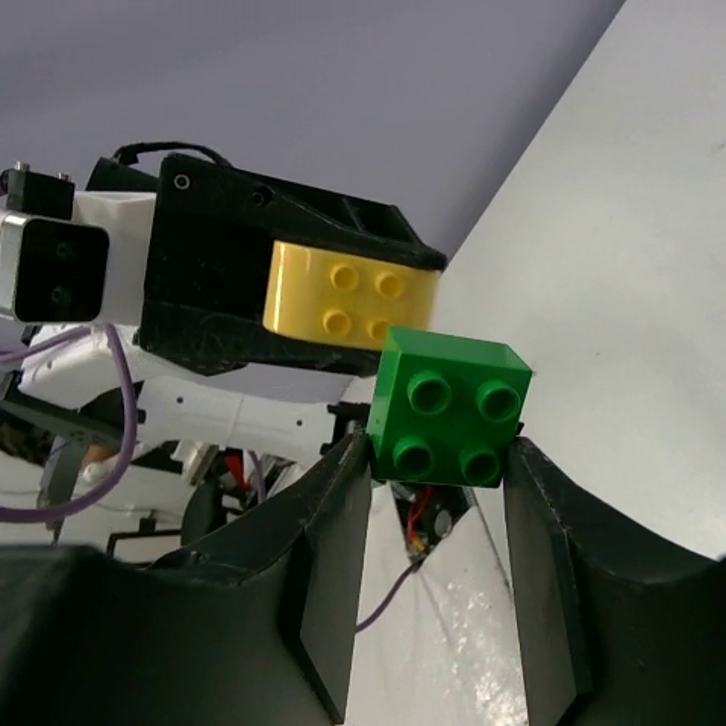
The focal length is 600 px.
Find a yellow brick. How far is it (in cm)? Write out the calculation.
Location: (340, 299)
Endpoints: (268, 286), (429, 317)
Apparent size = √((429 - 268)² + (317 - 286)²) = 164 px
Real size ≈ 5.8 cm
Depth = focal length × real size / apparent size = 600 × 5.8 / 164 = 21.2 cm
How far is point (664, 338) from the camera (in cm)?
50.4
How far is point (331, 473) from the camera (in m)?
0.11
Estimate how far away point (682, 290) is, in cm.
50.3
